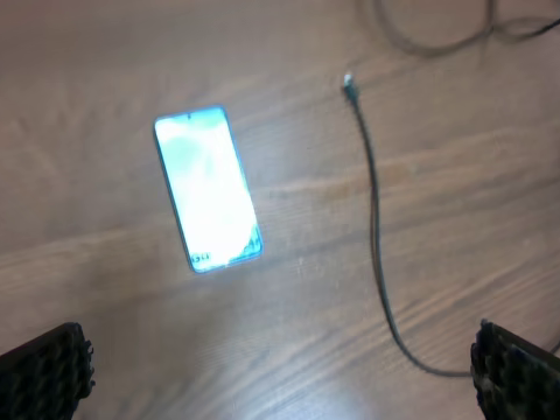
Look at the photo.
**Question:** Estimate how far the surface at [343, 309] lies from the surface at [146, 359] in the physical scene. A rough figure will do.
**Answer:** approx 207mm

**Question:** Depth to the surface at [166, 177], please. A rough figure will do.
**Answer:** Roughly 376mm.

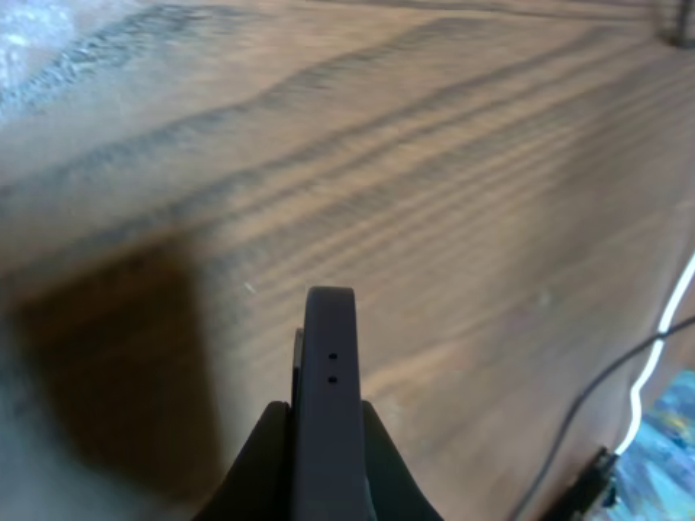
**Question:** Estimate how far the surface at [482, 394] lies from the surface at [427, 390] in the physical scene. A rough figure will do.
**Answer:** approx 65mm

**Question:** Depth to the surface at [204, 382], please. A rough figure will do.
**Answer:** Roughly 122mm.

